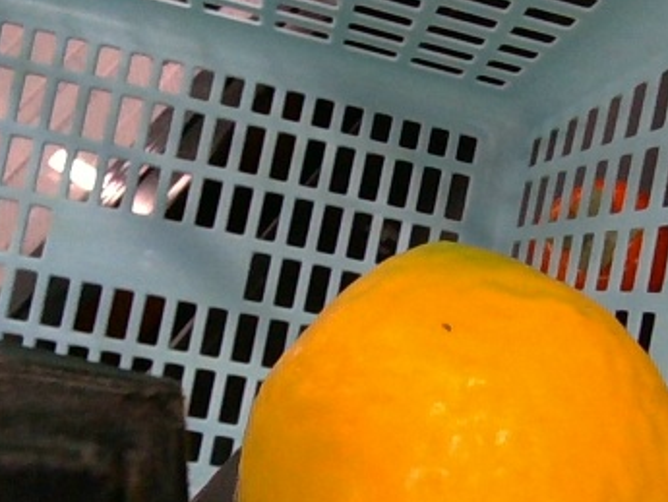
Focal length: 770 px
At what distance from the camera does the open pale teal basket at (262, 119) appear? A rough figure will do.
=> 34 cm
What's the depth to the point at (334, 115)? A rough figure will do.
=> 35 cm
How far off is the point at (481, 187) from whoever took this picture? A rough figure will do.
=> 35 cm
